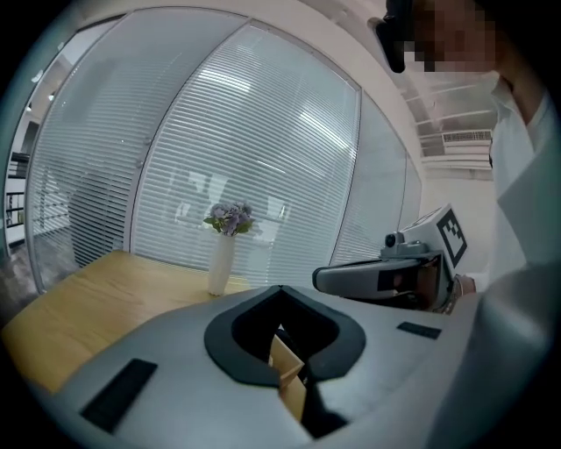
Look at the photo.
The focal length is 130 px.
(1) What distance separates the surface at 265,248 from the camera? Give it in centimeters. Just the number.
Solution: 62.5
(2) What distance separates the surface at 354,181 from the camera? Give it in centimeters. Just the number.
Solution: 81.1
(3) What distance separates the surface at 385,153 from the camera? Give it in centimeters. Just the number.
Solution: 95.8
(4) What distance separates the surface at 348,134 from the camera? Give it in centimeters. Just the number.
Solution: 74.8
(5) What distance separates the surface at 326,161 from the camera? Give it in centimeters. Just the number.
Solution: 70.0
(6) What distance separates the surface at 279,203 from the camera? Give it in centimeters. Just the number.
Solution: 62.1
